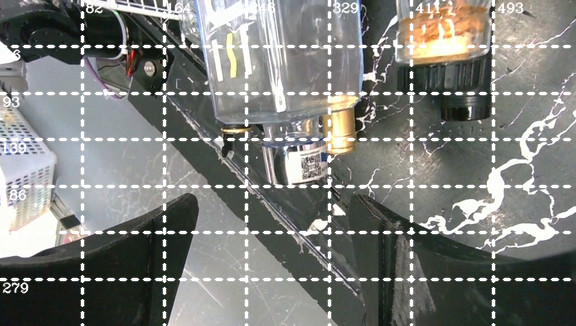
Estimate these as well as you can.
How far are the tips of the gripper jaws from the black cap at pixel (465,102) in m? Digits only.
0.138
